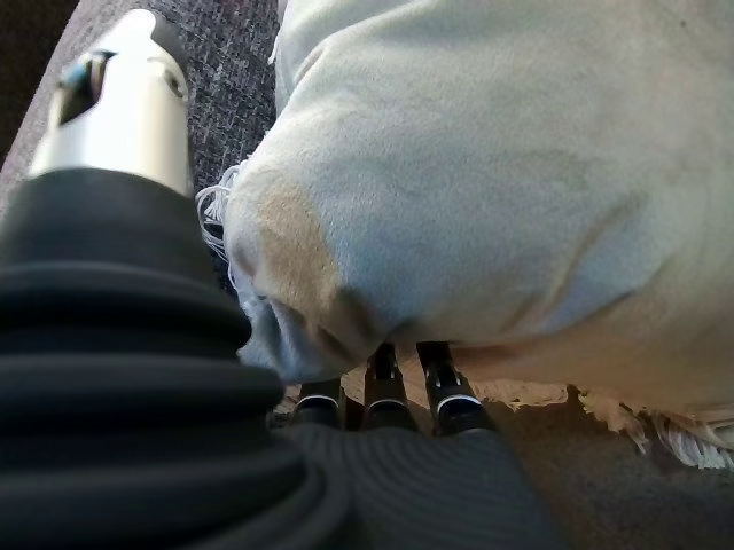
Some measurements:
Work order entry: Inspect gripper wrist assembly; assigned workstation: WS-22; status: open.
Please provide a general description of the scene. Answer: A robotic hand with black, ribbed parts and a white-tipped digit appears in the foreground. Beyond it lies a pale, soft fabric item with fringed edges, resting near a dark grey textured surface. Light falls unevenly across the fabric, leaving some areas bluish and others warm beige.
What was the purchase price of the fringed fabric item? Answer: The photo does not show what the fringed fabric item cost.
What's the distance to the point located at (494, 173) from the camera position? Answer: 8.9 cm
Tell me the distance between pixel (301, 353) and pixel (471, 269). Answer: 5.1 cm
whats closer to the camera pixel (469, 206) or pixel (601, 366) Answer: pixel (469, 206)
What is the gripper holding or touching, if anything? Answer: A pale, fringed fabric item
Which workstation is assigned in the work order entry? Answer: The assigned workstation is WS-22.
